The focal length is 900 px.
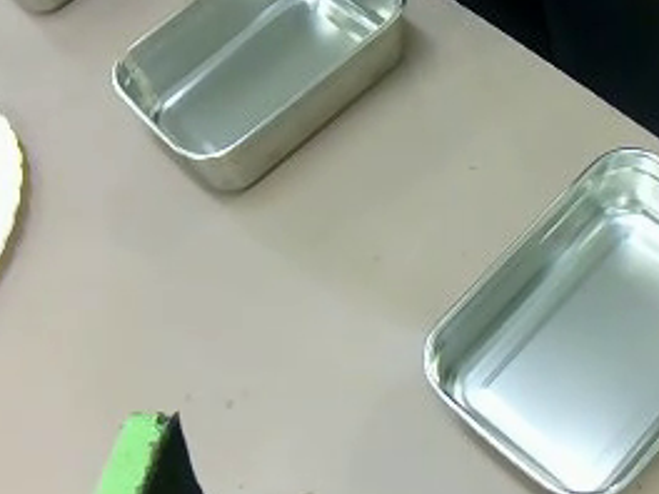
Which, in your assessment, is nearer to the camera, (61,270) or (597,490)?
(597,490)

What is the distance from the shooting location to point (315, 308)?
1.762 ft

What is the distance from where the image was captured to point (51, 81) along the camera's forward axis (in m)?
0.68

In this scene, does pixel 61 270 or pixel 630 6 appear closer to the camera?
pixel 61 270

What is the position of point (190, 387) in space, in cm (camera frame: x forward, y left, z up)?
(52.8, 8.3, -8.4)

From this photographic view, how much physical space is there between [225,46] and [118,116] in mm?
94

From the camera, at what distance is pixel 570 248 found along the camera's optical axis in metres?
0.51

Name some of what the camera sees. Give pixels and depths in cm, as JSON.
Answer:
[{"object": "container", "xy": [610, 323], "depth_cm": 49.4}]

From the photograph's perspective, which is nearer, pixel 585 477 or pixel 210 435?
pixel 585 477

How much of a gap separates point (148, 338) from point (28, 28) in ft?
1.05

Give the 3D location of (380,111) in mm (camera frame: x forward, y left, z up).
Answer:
(598, -34, 91)

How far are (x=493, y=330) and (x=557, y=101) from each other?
0.17 metres

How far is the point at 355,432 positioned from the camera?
495 millimetres

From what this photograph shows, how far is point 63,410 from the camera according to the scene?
1.766ft

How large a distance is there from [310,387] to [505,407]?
0.365 ft

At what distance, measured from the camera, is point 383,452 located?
1.596 feet

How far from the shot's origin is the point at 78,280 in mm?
582

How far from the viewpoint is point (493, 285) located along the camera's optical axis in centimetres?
48.1
